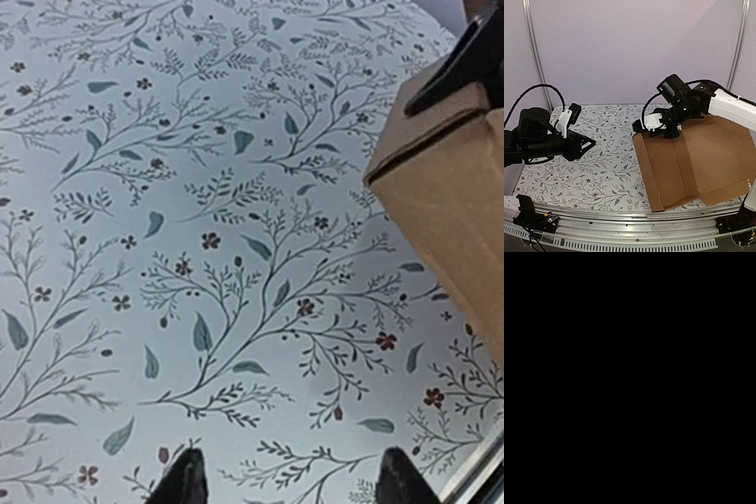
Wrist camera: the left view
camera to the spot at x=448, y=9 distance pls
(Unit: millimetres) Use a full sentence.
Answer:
The camera sees the spot at x=448, y=9 at a depth of 764 millimetres.
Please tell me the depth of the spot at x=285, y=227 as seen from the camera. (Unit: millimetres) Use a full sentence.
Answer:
Seen from the camera, the spot at x=285, y=227 lies at a depth of 457 millimetres.
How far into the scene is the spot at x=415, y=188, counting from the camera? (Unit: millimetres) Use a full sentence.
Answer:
The camera sees the spot at x=415, y=188 at a depth of 213 millimetres.
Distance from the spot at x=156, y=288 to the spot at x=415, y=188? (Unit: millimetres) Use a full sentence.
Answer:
The estimated distance from the spot at x=156, y=288 to the spot at x=415, y=188 is 245 millimetres.
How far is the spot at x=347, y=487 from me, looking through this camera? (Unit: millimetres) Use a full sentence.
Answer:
From the look of it, the spot at x=347, y=487 is 348 millimetres from the camera.
